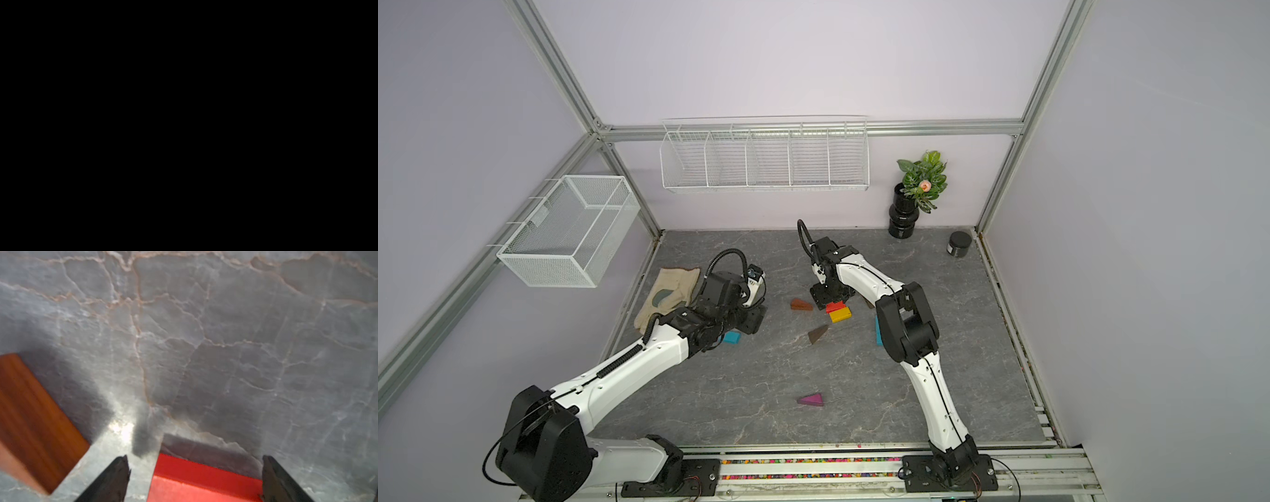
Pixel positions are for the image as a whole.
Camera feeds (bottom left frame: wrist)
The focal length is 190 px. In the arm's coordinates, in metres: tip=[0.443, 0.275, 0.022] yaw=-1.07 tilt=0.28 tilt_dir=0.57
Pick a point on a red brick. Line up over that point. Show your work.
Red brick: at (204, 501)
Spot straight below the gripper: (191, 471)
Gap right in the picture ≈ 0.006 m
Gap up in the picture ≈ -0.010 m
Picture right, in the arm's axes = (cos(yaw), sin(yaw)) = (cos(-1.07), sin(-1.07)) = (0.480, -0.877)
Picture up, in the arm's axes = (-sin(yaw), cos(yaw)) = (0.877, 0.480)
Move = gap right * picture right + gap up * picture up = 0.006 * (0.480, -0.877) + (-0.010) * (0.877, 0.480) = (-0.006, -0.010) m
Goal = tip + move = (0.443, 0.275) + (-0.006, -0.010) = (0.437, 0.265) m
Distance to move = sqrt((-0.006)^2 + (-0.010)^2) = 0.012 m
Lined up before moving (within 0.02 m)? 0.012 < 0.02, so yes
